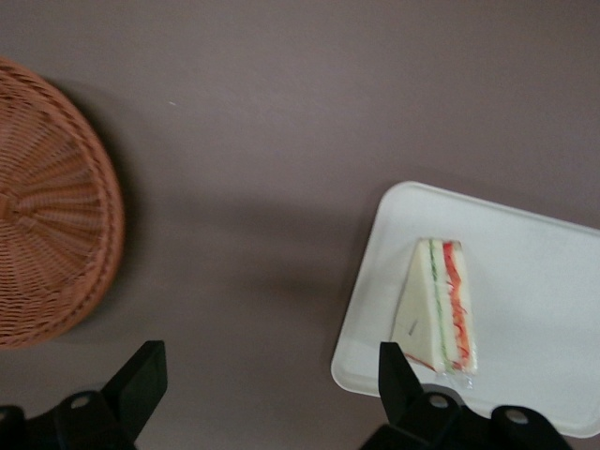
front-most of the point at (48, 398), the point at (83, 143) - the point at (83, 143)
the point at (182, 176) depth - 39.4 cm
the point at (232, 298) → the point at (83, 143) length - 22.1 cm
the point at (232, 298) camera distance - 42.7 cm
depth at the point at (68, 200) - 38.2 cm
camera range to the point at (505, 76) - 38.1 cm
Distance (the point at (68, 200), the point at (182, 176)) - 12.0 cm
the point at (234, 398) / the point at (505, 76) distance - 48.6 cm
